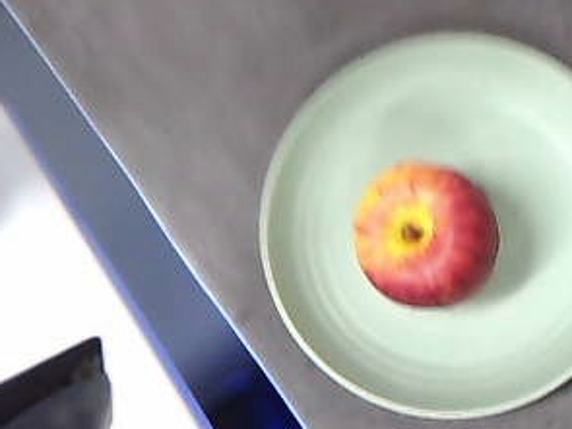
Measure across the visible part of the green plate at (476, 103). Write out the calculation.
Physical size ≈ 20.6 cm
Opposite edges: (452, 33), (452, 416)
Size in the image = 416 - 33 = 383 px
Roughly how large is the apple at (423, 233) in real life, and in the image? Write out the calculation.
Physical size ≈ 6.8 cm
Opposite edges: (355, 233), (497, 233)
Size in the image = 497 - 355 = 142 px
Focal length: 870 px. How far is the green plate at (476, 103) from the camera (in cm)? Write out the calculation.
Distance = focal length · physical size / size in the image = 870 · 20.6 / 383 = 46.8 cm
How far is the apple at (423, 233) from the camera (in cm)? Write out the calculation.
Distance = focal length · physical size / size in the image = 870 · 6.8 / 142 = 41.7 cm
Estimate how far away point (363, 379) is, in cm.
44.5
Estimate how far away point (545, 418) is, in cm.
44.4
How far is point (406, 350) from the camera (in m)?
0.45
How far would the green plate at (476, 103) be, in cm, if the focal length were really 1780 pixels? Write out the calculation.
Distance = focal length · physical size / size in the image = 1780 · 20.6 / 383 = 95.7 cm
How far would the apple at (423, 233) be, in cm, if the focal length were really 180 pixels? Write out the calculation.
Distance = focal length · physical size / size in the image = 180 · 6.8 / 142 = 8.6 cm
